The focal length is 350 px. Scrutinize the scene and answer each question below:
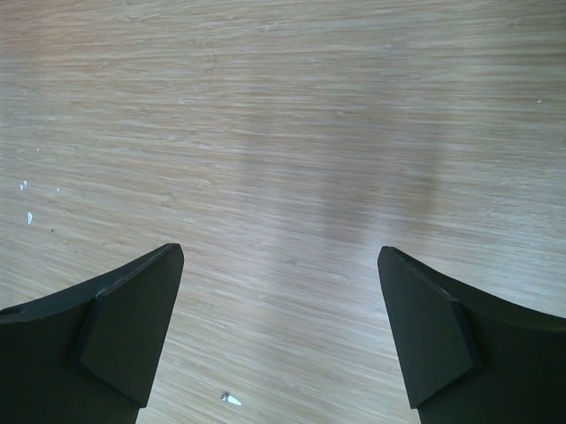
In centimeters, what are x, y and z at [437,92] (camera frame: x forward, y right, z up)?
(23.9, 10.6, 8.3)

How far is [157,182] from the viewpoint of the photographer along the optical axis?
349mm

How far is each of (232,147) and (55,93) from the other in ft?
0.829

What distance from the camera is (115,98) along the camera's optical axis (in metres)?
0.363

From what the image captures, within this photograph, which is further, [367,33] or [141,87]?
[141,87]

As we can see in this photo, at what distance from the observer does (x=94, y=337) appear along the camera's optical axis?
0.270 feet

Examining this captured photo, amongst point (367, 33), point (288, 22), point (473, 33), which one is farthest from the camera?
point (288, 22)

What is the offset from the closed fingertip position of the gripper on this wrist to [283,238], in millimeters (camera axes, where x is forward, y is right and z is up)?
(148, 2, -5)

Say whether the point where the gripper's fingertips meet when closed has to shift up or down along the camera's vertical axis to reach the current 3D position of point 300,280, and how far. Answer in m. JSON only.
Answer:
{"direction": "down", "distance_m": 0.040}

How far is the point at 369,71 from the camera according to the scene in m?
0.257

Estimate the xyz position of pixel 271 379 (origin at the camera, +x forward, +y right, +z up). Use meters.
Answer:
(0.315, -0.011, -0.153)

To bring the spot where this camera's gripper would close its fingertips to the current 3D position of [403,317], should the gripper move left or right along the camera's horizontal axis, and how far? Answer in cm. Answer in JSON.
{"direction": "right", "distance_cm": 4.4}

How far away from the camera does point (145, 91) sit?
0.345 metres

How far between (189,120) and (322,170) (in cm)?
14.0

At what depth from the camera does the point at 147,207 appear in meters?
0.357

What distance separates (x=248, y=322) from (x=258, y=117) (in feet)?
0.606

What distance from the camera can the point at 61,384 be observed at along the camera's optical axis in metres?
0.071

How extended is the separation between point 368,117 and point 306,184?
0.070 m

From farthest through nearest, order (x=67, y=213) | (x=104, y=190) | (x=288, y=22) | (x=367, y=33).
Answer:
(x=67, y=213) → (x=104, y=190) → (x=288, y=22) → (x=367, y=33)

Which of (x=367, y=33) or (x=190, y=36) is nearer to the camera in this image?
(x=367, y=33)

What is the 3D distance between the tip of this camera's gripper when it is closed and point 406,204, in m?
0.142

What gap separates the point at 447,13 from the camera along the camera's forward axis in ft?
0.763

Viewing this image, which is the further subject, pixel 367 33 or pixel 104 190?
pixel 104 190

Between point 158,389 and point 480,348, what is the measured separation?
387mm

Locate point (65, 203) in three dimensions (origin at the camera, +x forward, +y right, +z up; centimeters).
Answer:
(41.0, -26.1, 1.0)

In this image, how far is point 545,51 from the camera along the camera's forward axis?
213 mm

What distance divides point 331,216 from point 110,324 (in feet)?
0.681
